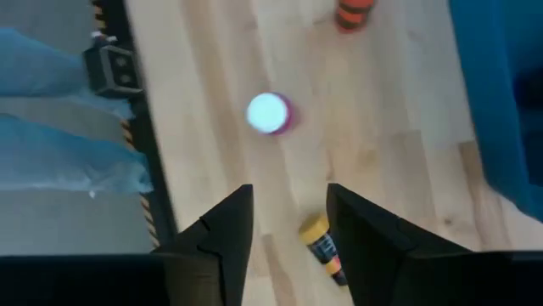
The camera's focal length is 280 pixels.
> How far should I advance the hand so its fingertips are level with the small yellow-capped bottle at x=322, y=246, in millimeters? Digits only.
114
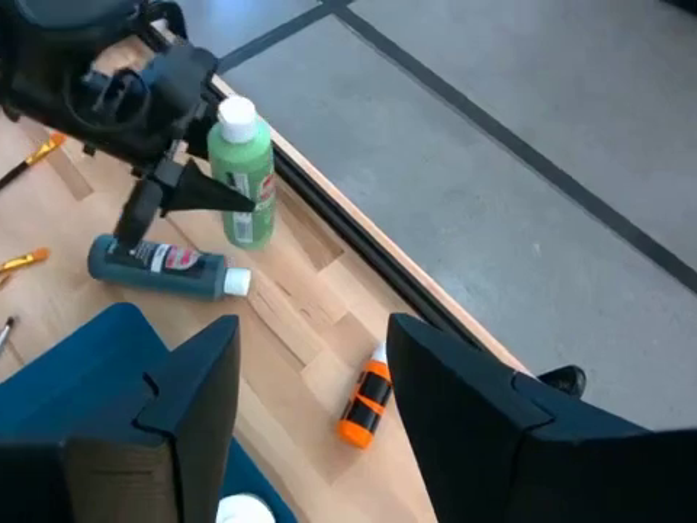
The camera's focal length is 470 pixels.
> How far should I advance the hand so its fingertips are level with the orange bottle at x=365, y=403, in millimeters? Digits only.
261
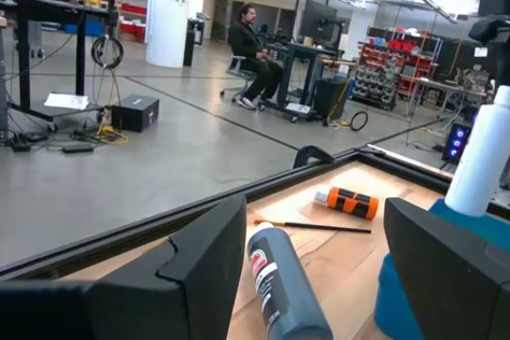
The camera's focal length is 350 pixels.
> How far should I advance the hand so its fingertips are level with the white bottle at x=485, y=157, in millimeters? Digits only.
293
